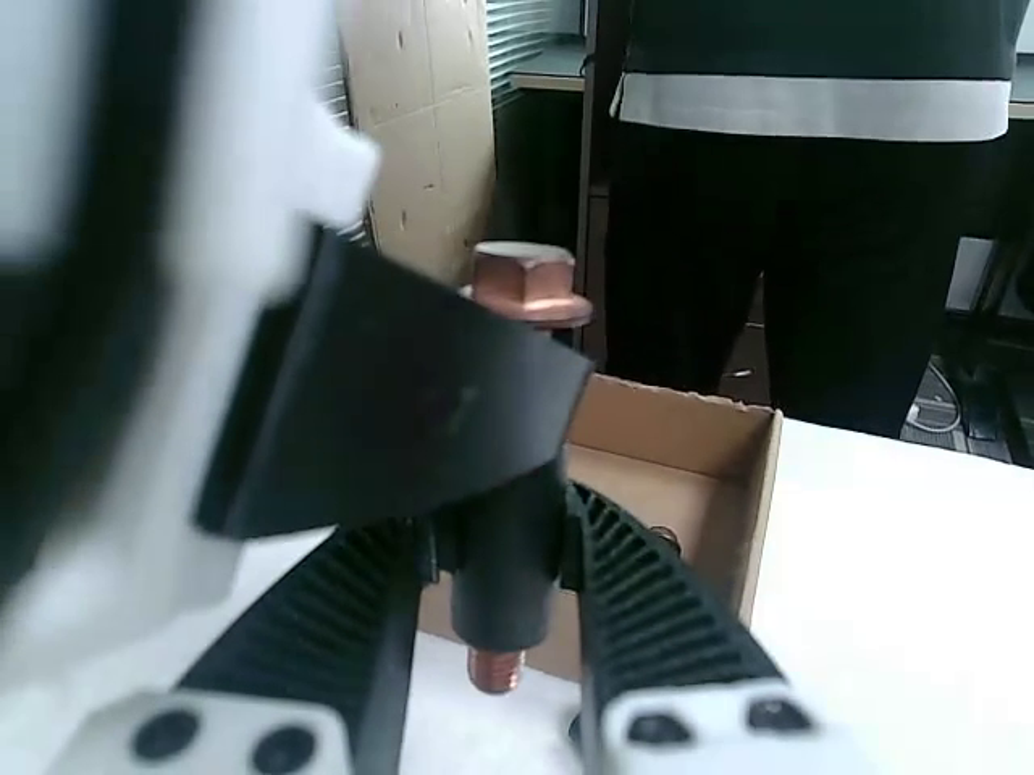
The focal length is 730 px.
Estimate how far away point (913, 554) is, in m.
0.36
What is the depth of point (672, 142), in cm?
72.5
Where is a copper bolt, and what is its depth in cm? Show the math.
Location: (493, 670)
Endpoints: (468, 671), (519, 673)
Apparent size = √((519 - 468)² + (673 - 671)²) = 51 px
Real size ≈ 1.0 cm
Distance = focal length · real size / apparent size = 730 · 1.0 / 51 = 14.3 cm
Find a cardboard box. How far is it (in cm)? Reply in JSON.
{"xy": [687, 460], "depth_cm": 41.0}
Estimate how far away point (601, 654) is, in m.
0.09
